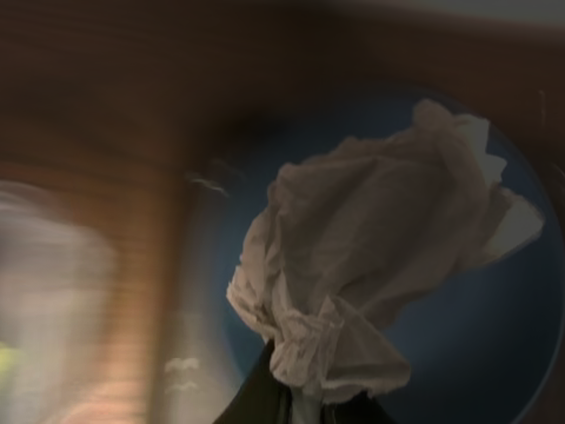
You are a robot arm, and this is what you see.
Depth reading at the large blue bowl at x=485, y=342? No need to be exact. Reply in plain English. The camera sees the large blue bowl at x=485, y=342 at a depth of 23 cm.
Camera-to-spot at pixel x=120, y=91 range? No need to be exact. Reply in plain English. The camera is separated from the spot at pixel x=120, y=91 by 26 cm.
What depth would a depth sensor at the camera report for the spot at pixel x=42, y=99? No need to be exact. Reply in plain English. The distance between the lens and the spot at pixel x=42, y=99 is 26 cm.
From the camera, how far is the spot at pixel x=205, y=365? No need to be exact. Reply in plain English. From the viewpoint of this photo, the spot at pixel x=205, y=365 is 24 cm away.
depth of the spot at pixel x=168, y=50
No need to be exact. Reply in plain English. Relative to the camera, the spot at pixel x=168, y=50 sits at a depth of 27 cm.
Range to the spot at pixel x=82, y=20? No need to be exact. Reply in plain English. The camera's distance to the spot at pixel x=82, y=20 comes out to 27 cm.
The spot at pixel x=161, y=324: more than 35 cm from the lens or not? Nope.
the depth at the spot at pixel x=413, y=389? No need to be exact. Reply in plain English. The spot at pixel x=413, y=389 has a depth from the camera of 23 cm.
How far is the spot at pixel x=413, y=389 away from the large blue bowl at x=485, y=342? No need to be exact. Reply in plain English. As the crow flies, the spot at pixel x=413, y=389 to the large blue bowl at x=485, y=342 is 5 cm.
